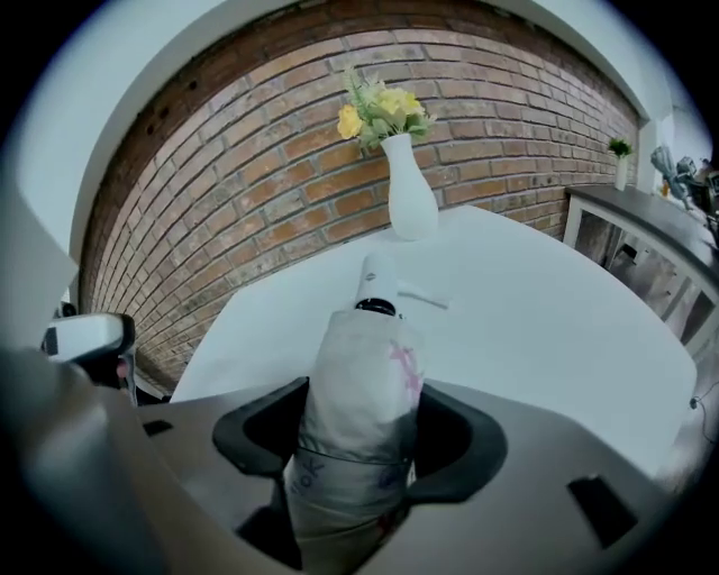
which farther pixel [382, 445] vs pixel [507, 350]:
pixel [507, 350]
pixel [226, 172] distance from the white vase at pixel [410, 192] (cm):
44.8
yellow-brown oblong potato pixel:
Can't see any yellow-brown oblong potato
